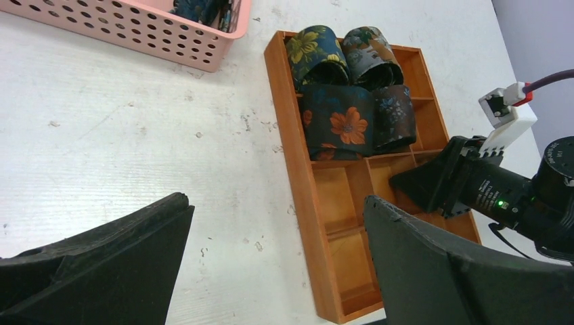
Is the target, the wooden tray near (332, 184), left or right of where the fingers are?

right

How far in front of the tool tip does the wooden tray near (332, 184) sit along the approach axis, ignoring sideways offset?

0.149 m

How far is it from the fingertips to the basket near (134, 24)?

0.252 m

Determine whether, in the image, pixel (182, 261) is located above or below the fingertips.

below

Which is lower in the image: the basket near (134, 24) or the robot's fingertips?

the robot's fingertips

